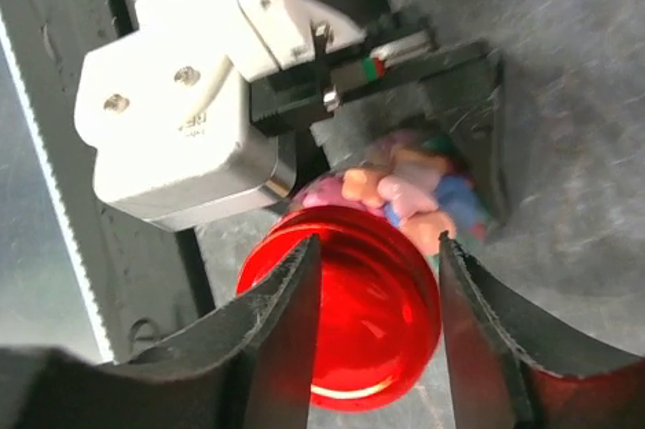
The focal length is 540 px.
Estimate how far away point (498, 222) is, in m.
0.255
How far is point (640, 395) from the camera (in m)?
0.041
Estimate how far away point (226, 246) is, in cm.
36.0
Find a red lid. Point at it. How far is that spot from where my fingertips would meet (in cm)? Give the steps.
Where the fingertips would meet: at (379, 255), depth ≈ 14.9 cm
Red lid: at (378, 319), depth ≈ 15.1 cm
Forward = object depth − fingertip depth = 15.1 − 14.9 = 0.2 cm
Right of the fingertips ≈ 0.0 cm
Down from the fingertips ≈ 1.8 cm
Total distance = √(forward² + right² + down²) = √(0.2² + 0.0² + 1.8²) = 1.8 cm
